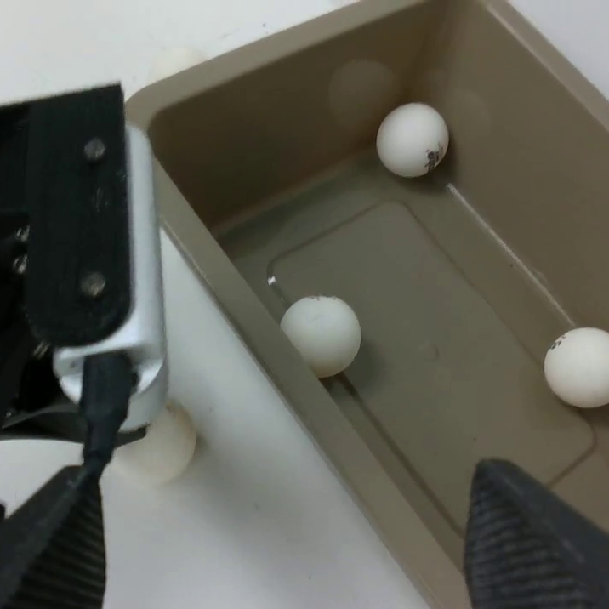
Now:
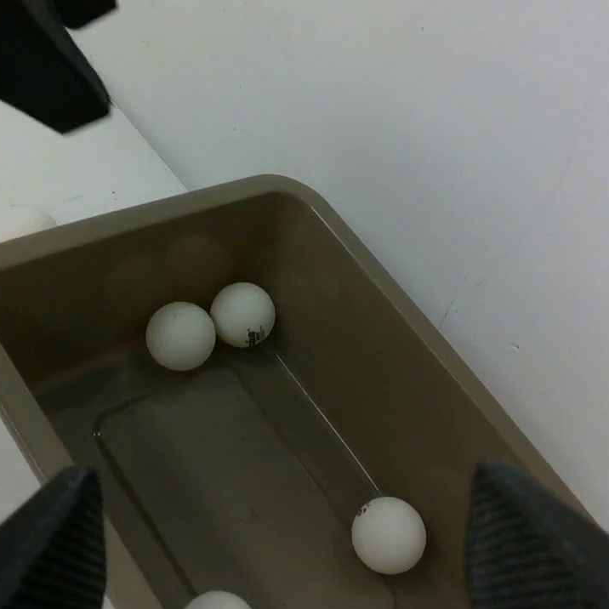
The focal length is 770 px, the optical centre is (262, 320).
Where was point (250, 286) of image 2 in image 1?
[420, 106]
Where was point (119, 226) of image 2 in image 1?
[279, 49]
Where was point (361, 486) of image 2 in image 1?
[551, 318]
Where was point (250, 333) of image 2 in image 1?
[423, 162]
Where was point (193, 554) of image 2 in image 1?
[376, 390]
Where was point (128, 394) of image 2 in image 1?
[297, 234]
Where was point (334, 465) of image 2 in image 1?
[520, 298]
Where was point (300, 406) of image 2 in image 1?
[480, 238]
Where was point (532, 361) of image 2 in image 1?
out of view
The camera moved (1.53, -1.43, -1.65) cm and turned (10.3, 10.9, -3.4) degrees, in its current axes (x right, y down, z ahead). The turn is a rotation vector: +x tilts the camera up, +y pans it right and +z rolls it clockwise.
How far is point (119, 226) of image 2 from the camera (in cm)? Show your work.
In image 1: (279, 49)
Lens distortion: small
With the camera's turn undone = (279, 49) rotated by (-10.3, -10.9, 3.4) degrees = (145, 192)
Shift in y = 192 − 226 = -34 px
Pixels from centre = 192 − 320 = -128 px
Depth = (focal length × move down − pixels from centre × move ahead) ÷ shift = (770 × (-1.43) − (-128) × (-1.65)) ÷ (-34) = (-1101.1 − 211.2) ÷ (-34) = -1312.3 ÷ (-34) = 38.6 cm
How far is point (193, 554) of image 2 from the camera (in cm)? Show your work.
In image 1: (376, 390)
Lens distortion: small
With the camera's turn undone = (376, 390) rotated by (-10.3, -10.9, 3.4) degrees = (221, 535)
Shift in x = 221 − 193 = 28 px
Pixels from centre = 221 − 262 = -41 px
Depth = (focal length × move right − pixels from centre × move ahead) ÷ shift = (770 × 1.53 − (-41) × (-1.65)) ÷ 28 = (1178.1 − 67.65) ÷ 28 = 1110.45 ÷ 28 = 39.7 cm
